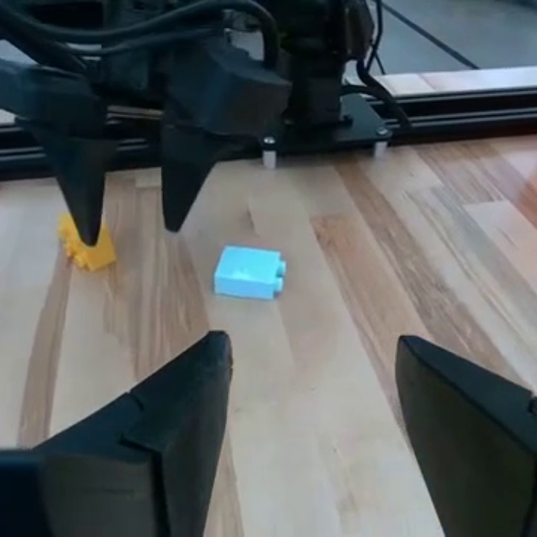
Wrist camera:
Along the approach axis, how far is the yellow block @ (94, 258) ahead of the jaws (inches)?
8 inches
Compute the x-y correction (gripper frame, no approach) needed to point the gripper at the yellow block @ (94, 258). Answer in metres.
0.13 metres left / 0.05 metres down
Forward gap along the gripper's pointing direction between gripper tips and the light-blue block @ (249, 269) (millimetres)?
202 millimetres
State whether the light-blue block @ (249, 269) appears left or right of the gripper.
left
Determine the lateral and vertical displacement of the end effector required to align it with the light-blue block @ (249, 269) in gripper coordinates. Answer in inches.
1 inch left, then 2 inches down
